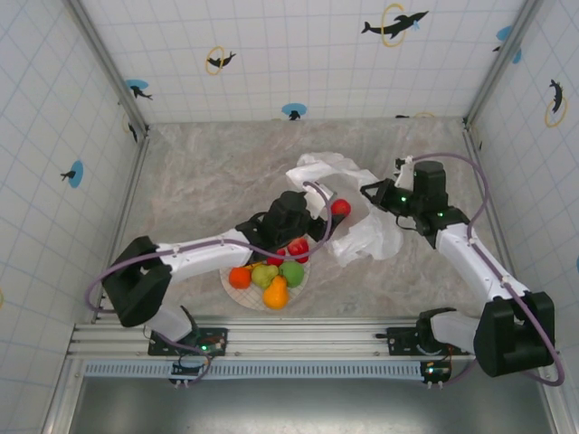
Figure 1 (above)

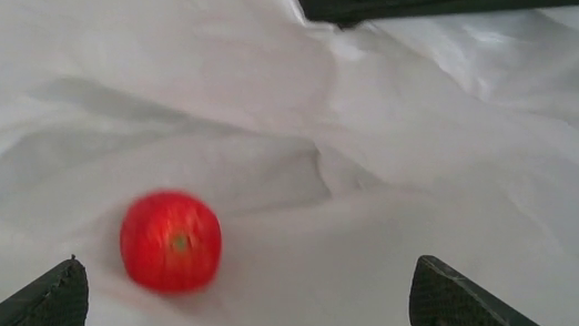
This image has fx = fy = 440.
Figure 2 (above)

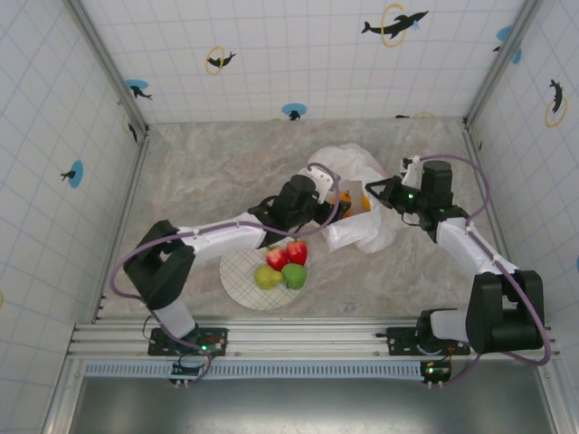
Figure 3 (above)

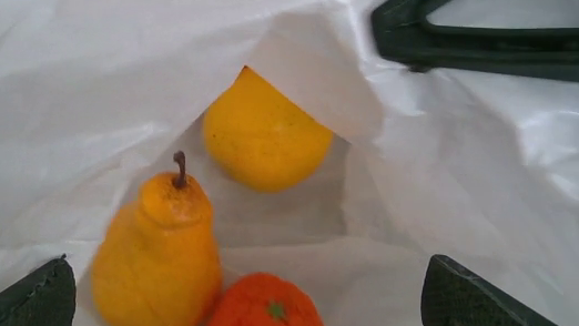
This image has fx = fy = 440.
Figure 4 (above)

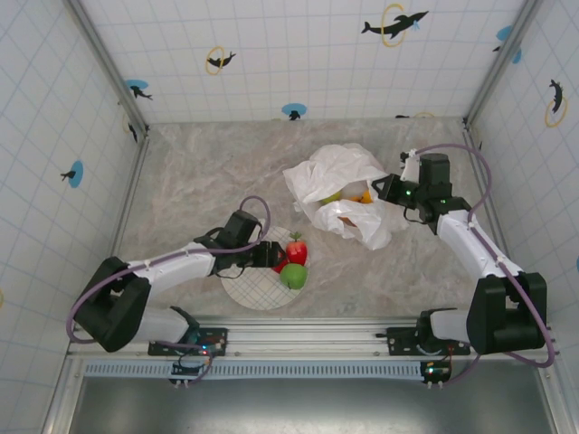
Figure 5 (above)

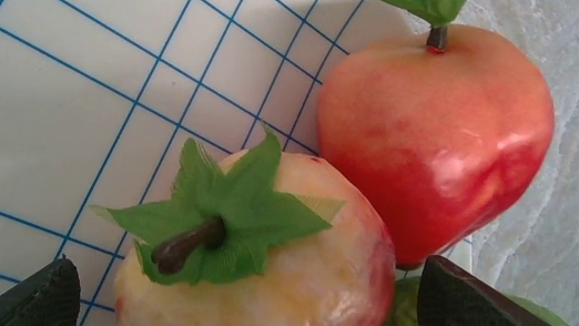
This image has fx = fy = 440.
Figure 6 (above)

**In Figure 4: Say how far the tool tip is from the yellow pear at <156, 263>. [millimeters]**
118mm in a straight line.

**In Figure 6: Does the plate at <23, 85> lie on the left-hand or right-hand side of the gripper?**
Going by the photo, left.

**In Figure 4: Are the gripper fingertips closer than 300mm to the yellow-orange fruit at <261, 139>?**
yes

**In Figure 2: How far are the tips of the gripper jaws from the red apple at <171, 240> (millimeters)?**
Looks like 132mm.

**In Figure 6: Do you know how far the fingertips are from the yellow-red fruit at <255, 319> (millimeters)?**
Approximately 24mm.

